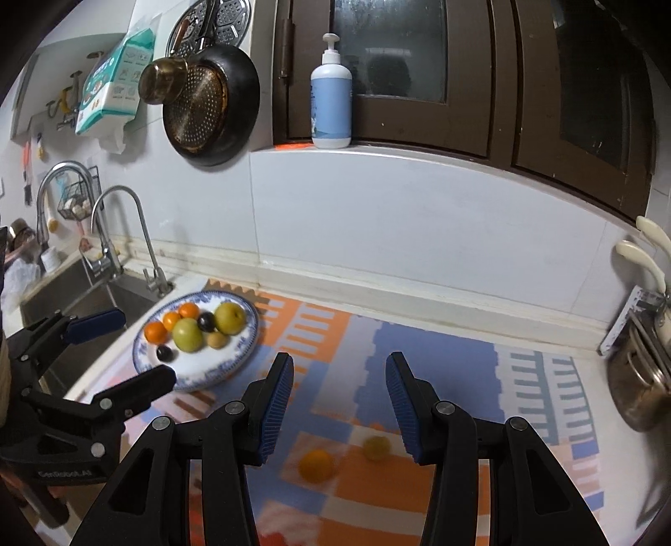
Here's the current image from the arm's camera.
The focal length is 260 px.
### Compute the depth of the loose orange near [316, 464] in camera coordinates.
19.6 centimetres.

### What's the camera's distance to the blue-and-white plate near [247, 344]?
33.3 centimetres.

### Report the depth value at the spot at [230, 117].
28.9 centimetres.

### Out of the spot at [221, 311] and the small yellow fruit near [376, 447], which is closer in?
The small yellow fruit near [376, 447].

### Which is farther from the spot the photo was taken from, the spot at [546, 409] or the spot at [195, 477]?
The spot at [546, 409].

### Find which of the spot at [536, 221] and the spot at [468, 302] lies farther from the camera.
The spot at [468, 302].

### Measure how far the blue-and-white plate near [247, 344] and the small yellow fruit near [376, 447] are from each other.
21.5 centimetres.

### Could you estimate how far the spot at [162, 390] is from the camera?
10.3 centimetres.

